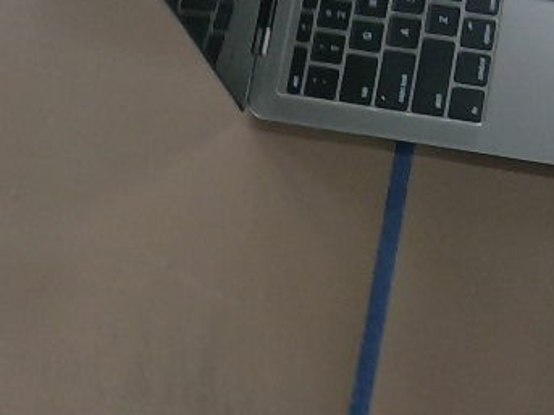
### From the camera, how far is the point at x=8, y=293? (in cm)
approximately 39.9 centimetres

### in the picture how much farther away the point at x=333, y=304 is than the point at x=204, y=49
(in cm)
approximately 9.0 centimetres

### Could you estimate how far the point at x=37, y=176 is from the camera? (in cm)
approximately 40.4 centimetres

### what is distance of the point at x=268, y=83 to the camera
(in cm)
approximately 39.8 centimetres

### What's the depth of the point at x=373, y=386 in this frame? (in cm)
approximately 38.1 centimetres

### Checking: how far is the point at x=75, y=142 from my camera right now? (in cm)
approximately 40.4 centimetres

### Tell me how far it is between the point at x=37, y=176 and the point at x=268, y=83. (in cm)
approximately 13.5 centimetres

